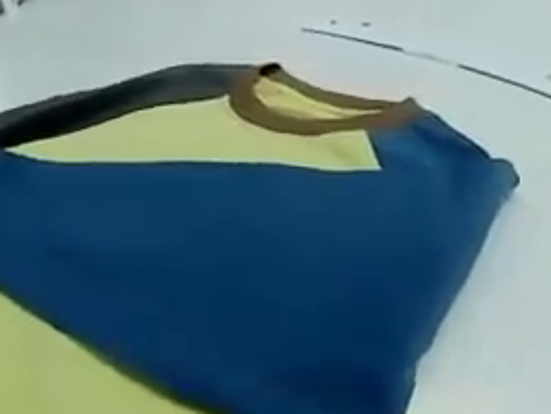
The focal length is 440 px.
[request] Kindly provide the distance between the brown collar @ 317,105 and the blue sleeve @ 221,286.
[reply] 15.9 cm
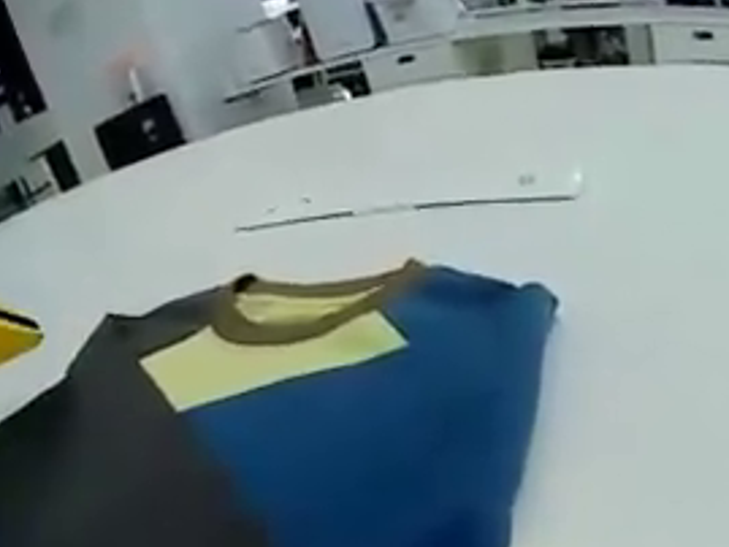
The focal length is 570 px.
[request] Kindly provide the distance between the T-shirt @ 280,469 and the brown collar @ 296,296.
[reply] 14.9 cm
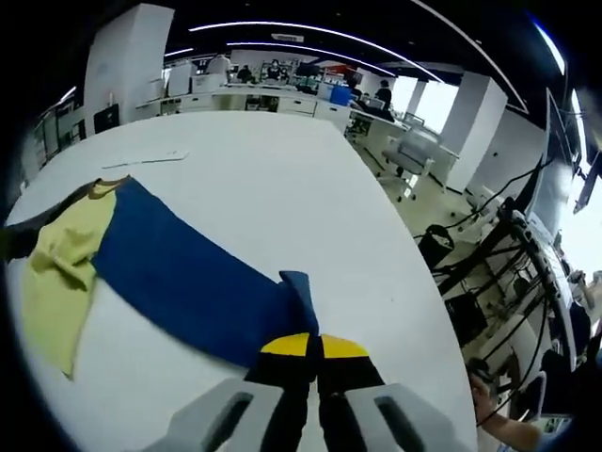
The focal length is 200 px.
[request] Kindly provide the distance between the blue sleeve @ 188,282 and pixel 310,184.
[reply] 27.0 cm
